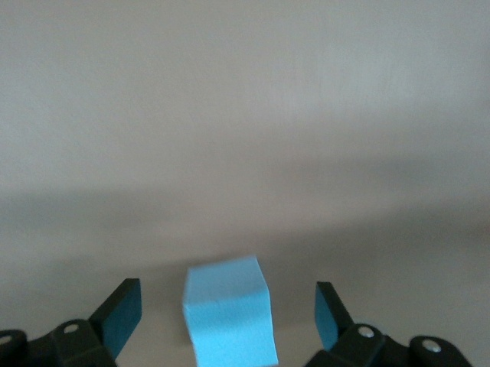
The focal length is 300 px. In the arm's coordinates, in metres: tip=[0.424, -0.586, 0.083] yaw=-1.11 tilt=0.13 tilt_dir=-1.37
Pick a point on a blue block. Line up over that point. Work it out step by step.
Blue block: pixel (228, 313)
Where the gripper would land: (223, 255)
Offset right in the image ≈ 0.001 m
Offset up in the image ≈ -0.019 m
Image right, in the arm's axes = (cos(yaw), sin(yaw)) = (cos(-1.11), sin(-1.11)) = (0.445, -0.896)
Image up, in the arm's axes = (-sin(yaw), cos(yaw)) = (0.896, 0.445)
Move = offset right × image right + offset up × image up = 0.001 × (0.445, -0.896) + (-0.019) × (0.896, 0.445) = (-0.017, -0.009) m
Goal = tip + move = (0.424, -0.586) + (-0.017, -0.009) = (0.407, -0.595) m
Distance to move = √((-0.017)² + (-0.009)²) = 0.019 m
Already lined up (within 0.02 m)? 0.019 < 0.02, so yes
